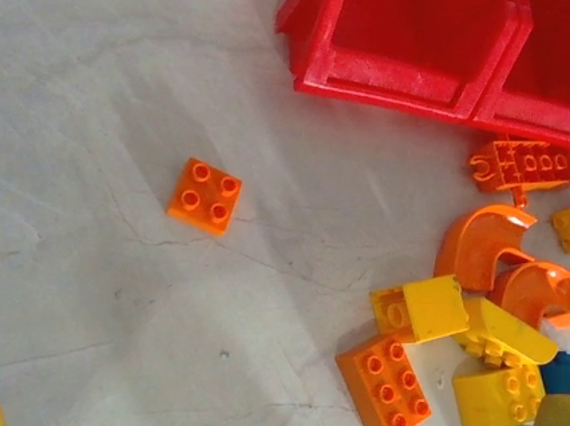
What distance is the loose bricks seen at column 486, row 319 from the camera at? Answer: 29.9 centimetres.
Would you say the spot at pixel column 386, row 130 is behind the bench seen at column 44, row 66, depth-wise, from the camera's view? Yes or no? Answer: Yes.
Which of the spot at pixel column 68, row 333 or the spot at pixel column 545, row 357 is the shorter distance from the camera? Answer: The spot at pixel column 68, row 333.
In this photo, does the spot at pixel column 91, row 422 lie less than 9.2 centimetres from the point the shot was taken from? Yes or no? Answer: No.
what is distance between the bench seen at column 44, row 66 and the loose bricks seen at column 486, row 319 Answer: 27.4 centimetres.
